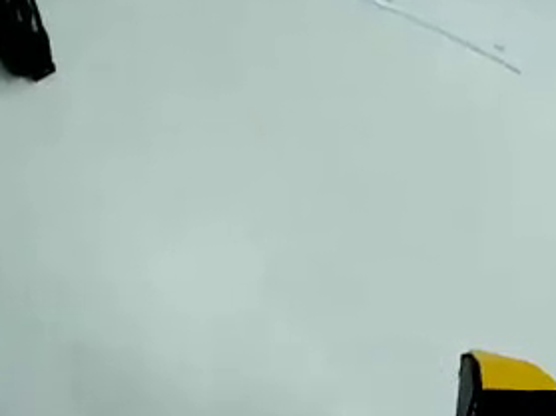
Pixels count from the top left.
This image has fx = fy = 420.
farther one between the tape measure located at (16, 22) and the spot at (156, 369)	The tape measure located at (16, 22).
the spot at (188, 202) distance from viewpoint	24.6 cm.
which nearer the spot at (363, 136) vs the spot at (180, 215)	The spot at (180, 215).
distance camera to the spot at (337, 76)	34.5 cm.
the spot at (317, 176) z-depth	27.0 cm.
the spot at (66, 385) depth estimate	16.8 cm.
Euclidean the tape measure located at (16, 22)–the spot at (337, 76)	29.1 cm.
